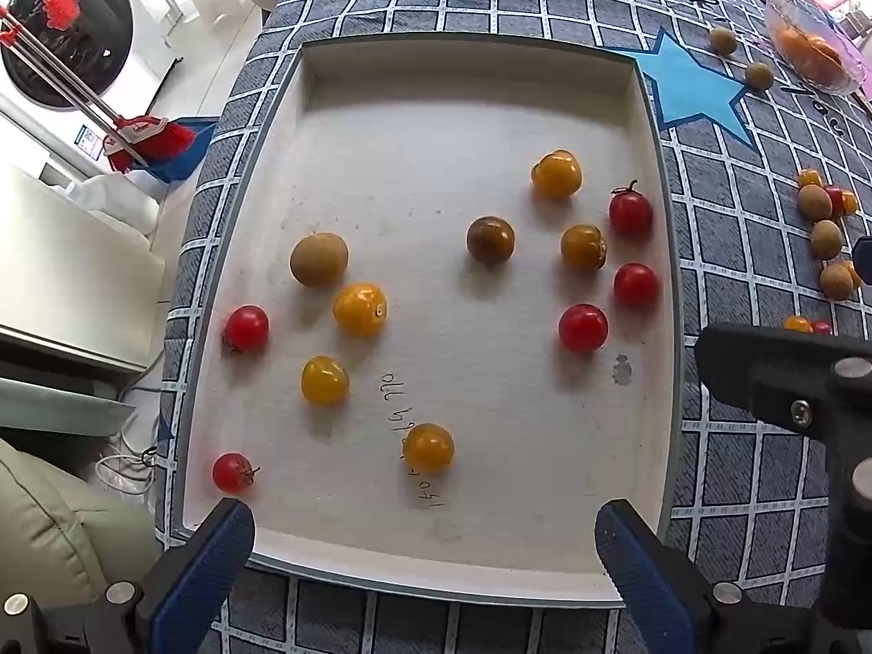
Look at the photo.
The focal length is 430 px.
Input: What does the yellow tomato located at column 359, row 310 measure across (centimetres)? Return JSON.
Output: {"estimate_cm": 2.4}
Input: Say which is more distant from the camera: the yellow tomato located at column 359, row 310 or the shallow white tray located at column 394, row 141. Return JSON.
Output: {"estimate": "shallow white tray"}
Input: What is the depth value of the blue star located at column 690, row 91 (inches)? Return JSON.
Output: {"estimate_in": 8.3}
